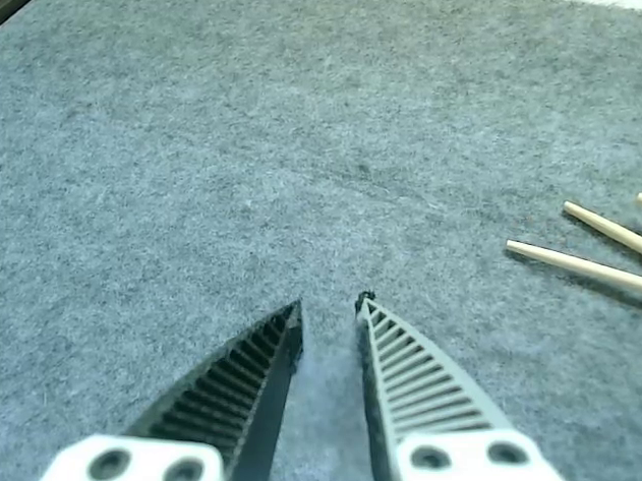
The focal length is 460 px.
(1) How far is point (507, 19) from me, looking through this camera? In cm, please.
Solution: 27.4 centimetres.
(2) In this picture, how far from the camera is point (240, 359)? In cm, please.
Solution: 11.4 centimetres.
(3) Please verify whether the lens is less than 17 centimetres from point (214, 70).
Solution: No.
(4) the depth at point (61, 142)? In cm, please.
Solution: 29.3 centimetres.
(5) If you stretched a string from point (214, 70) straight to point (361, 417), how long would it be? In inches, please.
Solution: 9.4 inches.
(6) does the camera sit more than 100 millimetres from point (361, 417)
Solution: Yes.
